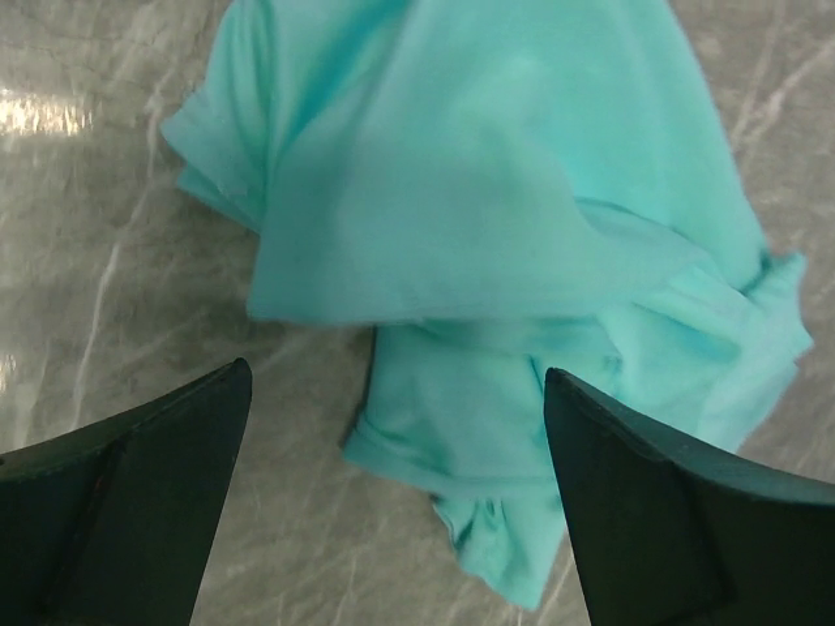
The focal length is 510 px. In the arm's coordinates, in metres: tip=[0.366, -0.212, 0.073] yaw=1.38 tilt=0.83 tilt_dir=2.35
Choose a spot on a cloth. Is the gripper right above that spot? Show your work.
Cloth: at (493, 181)
Going straight down, the gripper lands at: (323, 333)
Error right in the image ≈ 0.053 m
Error up in the image ≈ 0.057 m
Image right, in the arm's axes = (cos(yaw), sin(yaw)) = (cos(1.38), sin(1.38)) = (0.190, 0.982)
Image up, in the arm's axes = (-sin(yaw), cos(yaw)) = (-0.982, 0.190)
Move = error right · image right + error up · image up = 0.053 · (0.190, 0.982) + 0.057 · (-0.982, 0.190) = (-0.046, 0.063) m
Goal = tip + move = (0.366, -0.212) + (-0.046, 0.063) = (0.320, -0.149) m
Distance to move = √((-0.046)² + 0.063²) = 0.078 m
Lined up (within 0.02 m)? 0.078 ≥ 0.02, so no
